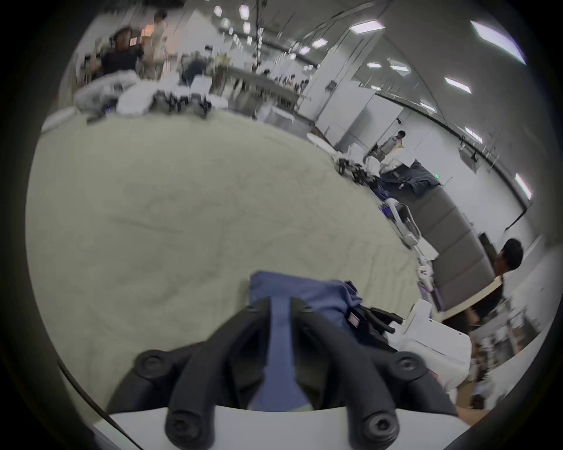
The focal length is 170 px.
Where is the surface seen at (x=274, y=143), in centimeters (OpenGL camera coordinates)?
(-3.3, 35.4, -66.0)

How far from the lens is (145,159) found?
10.66 inches

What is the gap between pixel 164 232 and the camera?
209mm

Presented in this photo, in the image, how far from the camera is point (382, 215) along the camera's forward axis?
0.741 metres

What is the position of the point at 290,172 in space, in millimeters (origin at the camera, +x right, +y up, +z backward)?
(28, 171, -526)

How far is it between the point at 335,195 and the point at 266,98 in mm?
5996

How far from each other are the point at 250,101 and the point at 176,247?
5.209 metres

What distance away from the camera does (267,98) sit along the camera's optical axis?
4697 mm

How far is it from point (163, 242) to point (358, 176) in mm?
963

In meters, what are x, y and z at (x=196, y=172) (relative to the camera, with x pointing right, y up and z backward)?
(-0.188, 0.116, -0.323)

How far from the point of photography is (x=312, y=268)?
0.997 feet

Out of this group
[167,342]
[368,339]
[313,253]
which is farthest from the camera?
[313,253]

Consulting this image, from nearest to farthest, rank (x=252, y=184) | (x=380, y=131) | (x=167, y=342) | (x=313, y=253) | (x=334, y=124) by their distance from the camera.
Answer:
(x=167, y=342) < (x=313, y=253) < (x=252, y=184) < (x=380, y=131) < (x=334, y=124)

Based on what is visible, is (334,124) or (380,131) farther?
(334,124)

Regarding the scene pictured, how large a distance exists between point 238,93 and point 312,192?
552.4 centimetres

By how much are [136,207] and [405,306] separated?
700 millimetres

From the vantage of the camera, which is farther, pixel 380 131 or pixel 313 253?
pixel 380 131

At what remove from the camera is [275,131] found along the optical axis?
78.8cm

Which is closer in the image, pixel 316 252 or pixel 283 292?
pixel 283 292

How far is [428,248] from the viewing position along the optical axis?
696mm

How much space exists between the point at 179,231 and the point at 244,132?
540 millimetres

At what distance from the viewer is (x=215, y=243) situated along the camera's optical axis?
24.3cm

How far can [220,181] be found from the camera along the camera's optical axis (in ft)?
1.115
